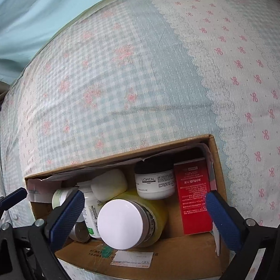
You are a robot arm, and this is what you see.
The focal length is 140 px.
Give me the depth of the white soap-like case at 109,183. I need it in centimeters. Number only.
Answer: 20.5
how far away is the surface at 166,37 from the camera in this shot
I need it in centimeters. Number only.
Answer: 21.5
Where along the depth axis is the open cardboard box at 191,260, counting from the camera (centimeters)? Number only.
Answer: 12.8
Estimate the camera's range to the red carton at 194,197. I need it in centimeters. Number only.
Answer: 15.8
How far back from the surface at 132,203 is the surface at 124,254 along the optical axis (centimeters)? Number only.
Answer: 2.6
